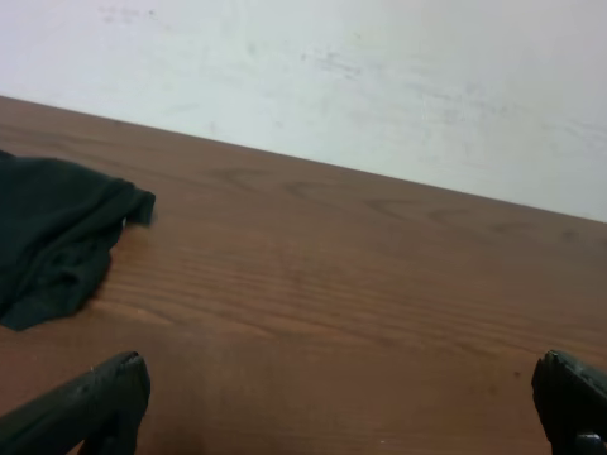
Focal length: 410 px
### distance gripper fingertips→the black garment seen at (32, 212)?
32.8 centimeters.

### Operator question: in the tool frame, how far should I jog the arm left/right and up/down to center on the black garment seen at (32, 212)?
24.1 centimeters left, 5.5 centimeters down.

